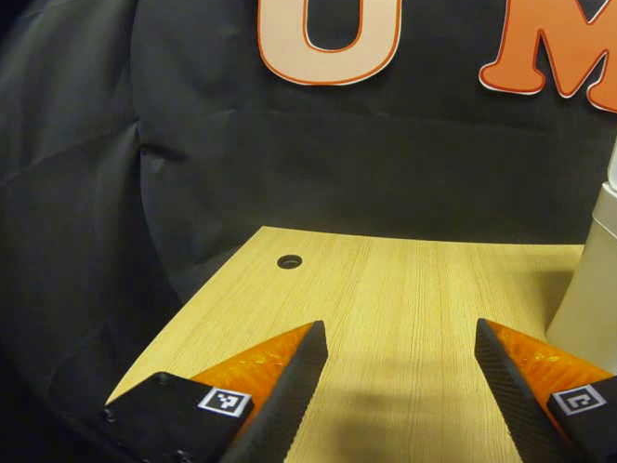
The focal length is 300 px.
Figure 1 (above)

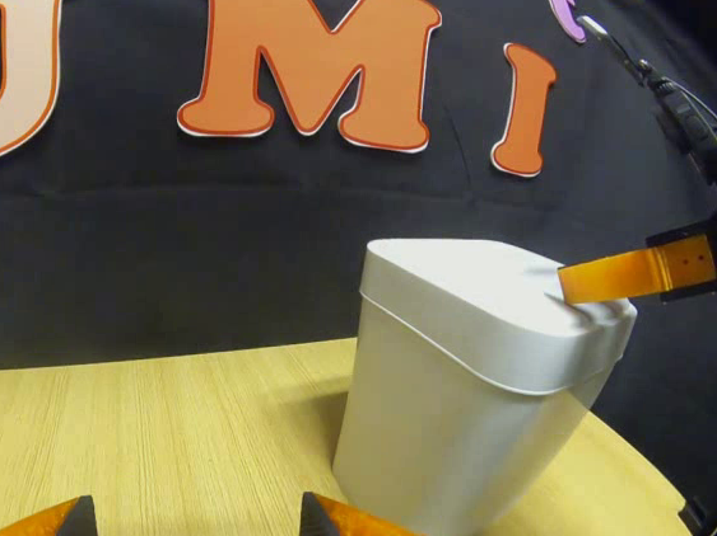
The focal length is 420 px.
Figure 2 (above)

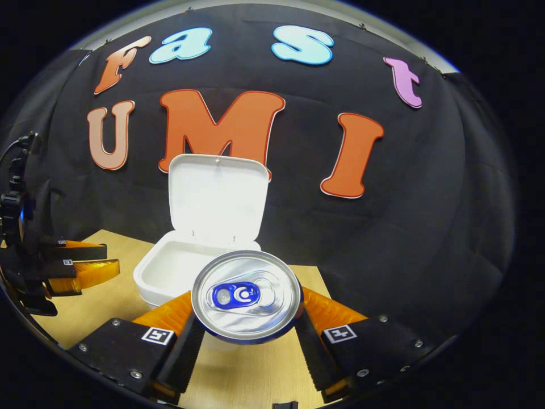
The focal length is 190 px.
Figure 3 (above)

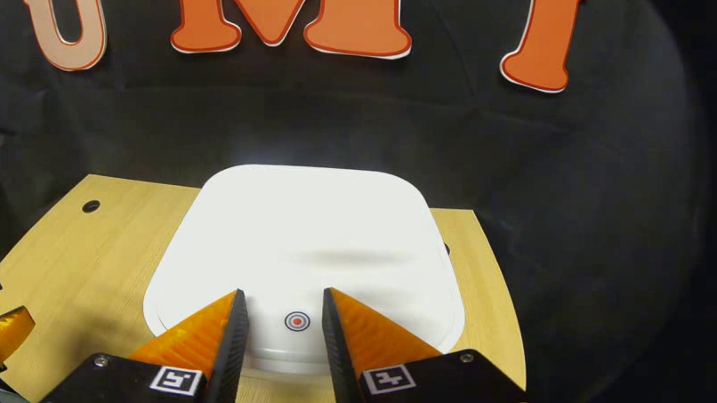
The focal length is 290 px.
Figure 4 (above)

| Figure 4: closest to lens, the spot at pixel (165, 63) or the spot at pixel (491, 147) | The spot at pixel (165, 63) |
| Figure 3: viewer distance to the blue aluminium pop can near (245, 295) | 98 millimetres |
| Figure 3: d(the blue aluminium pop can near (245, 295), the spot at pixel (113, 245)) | 828 millimetres |
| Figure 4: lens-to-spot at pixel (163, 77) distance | 340 millimetres |
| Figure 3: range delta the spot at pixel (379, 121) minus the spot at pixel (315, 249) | -242 millimetres |
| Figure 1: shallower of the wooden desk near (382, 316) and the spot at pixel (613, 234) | The spot at pixel (613, 234) |
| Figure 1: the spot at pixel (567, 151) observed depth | 359 millimetres |
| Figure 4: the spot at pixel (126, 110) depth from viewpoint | 386 millimetres |
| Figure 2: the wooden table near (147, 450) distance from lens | 361 millimetres |
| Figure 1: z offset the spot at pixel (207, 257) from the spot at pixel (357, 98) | 231 millimetres |
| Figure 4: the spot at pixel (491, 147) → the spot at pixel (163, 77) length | 607 millimetres |
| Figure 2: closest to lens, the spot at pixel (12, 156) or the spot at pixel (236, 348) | The spot at pixel (12, 156) |
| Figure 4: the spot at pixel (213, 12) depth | 262 millimetres |
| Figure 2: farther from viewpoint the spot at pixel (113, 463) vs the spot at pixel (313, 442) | The spot at pixel (313, 442) |
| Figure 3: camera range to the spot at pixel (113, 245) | 553 millimetres |
